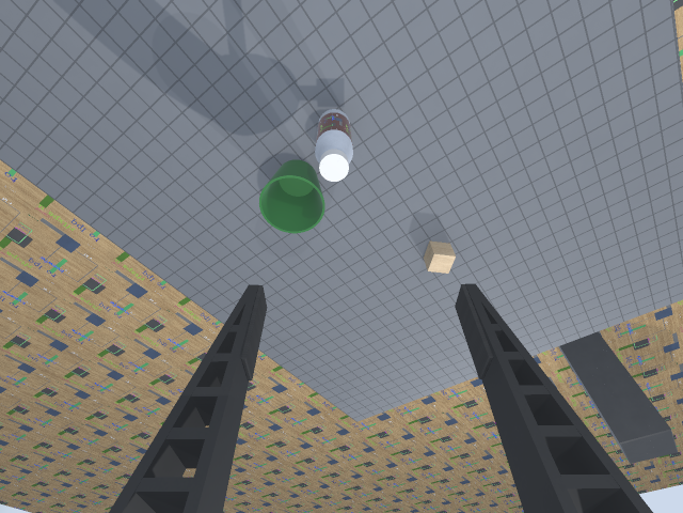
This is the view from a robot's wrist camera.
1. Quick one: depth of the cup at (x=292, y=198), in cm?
roughly 52.3 cm
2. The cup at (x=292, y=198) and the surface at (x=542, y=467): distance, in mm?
roughly 467 mm
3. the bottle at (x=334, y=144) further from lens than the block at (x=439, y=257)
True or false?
false
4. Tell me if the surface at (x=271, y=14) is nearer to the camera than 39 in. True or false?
true
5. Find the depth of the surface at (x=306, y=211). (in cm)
roughly 50.0 cm
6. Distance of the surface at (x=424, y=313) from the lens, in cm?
roughly 68.9 cm
